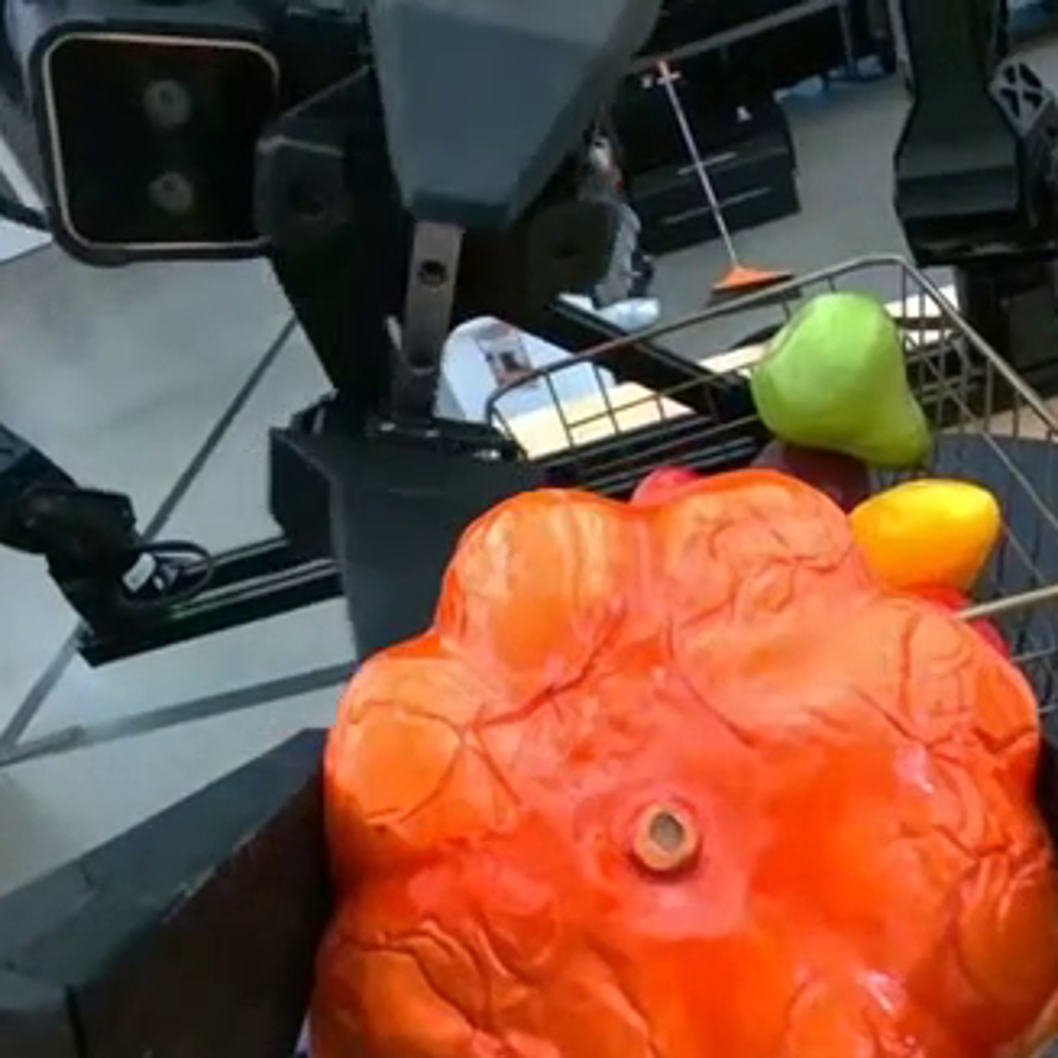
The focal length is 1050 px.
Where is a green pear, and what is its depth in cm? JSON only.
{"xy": [833, 393], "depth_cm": 46.7}
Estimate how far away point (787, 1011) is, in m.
0.078
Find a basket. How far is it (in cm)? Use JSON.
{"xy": [603, 425], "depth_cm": 68.6}
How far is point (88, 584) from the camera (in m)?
0.677
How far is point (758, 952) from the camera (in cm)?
7.9
